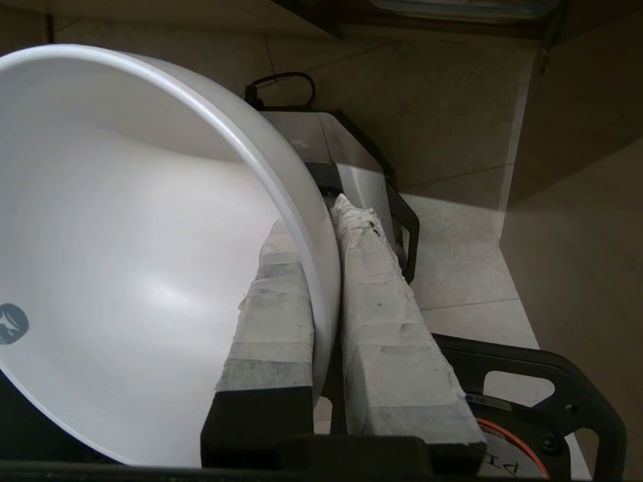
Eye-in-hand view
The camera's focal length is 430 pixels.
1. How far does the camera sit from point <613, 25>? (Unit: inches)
It's about 19.2 inches away.
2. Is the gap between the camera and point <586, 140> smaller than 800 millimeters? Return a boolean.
true
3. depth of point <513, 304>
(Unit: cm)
Around 109.9 centimeters.
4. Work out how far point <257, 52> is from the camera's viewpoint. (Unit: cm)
About 106.4 centimeters from the camera.
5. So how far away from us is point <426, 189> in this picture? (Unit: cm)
107.1 centimeters.
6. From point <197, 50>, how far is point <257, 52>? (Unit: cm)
16.5 centimeters or so.
